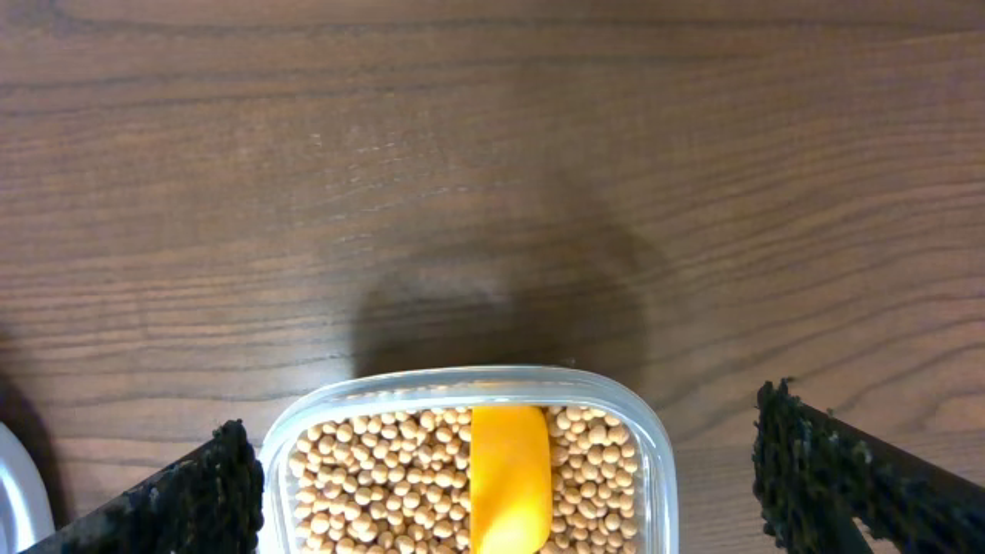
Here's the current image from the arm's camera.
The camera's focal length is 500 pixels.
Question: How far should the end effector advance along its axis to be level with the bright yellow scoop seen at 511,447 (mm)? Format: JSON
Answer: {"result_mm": 72}

